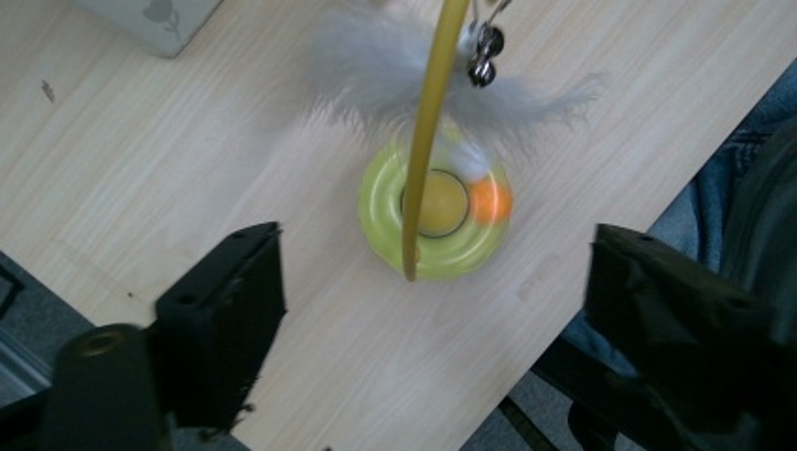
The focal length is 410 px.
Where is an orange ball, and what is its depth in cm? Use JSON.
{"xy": [491, 196], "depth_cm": 23.2}
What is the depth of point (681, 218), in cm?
31.1
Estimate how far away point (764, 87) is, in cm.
27.0
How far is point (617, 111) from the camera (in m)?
0.274
